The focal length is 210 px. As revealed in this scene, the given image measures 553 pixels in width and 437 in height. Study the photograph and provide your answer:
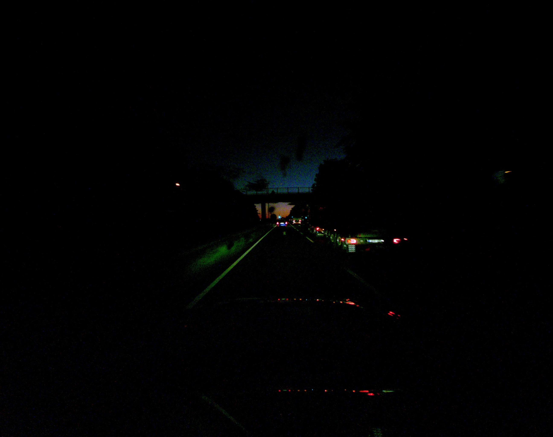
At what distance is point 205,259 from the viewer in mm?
5829

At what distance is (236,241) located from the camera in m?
8.78

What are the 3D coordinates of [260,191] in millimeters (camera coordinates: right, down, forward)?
(-3473, -4373, 35763)

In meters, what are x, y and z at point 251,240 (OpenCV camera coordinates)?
(-1.91, 1.49, 13.61)

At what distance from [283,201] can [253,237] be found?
2519cm

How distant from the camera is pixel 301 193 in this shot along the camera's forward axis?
35349 millimetres

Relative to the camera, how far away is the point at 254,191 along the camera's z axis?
35.9 m

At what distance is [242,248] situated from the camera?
10136 mm

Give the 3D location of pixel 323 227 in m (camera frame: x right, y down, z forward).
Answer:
(2.61, 0.64, 12.61)

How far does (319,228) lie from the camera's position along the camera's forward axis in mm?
14536

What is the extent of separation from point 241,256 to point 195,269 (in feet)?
10.5

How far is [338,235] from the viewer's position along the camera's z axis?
356 inches

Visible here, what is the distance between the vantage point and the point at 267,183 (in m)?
55.1

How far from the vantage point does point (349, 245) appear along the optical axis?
7.84m
